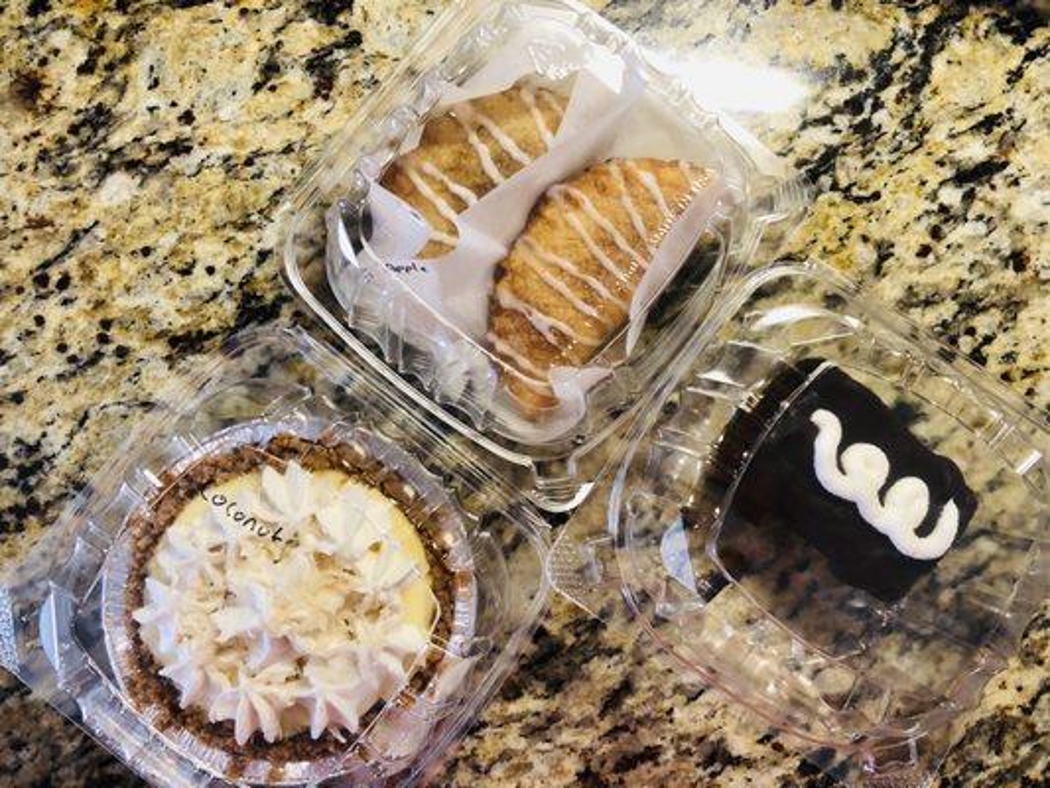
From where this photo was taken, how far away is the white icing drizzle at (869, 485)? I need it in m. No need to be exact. about 0.69 meters
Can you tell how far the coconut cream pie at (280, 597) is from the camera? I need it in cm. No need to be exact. about 68 centimeters
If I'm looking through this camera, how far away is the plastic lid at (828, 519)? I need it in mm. about 696 millimeters
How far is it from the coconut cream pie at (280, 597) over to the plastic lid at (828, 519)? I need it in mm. about 180 millimeters
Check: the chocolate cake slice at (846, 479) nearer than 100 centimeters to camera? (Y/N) Y
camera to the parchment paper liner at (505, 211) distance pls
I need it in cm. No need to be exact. about 70 centimeters
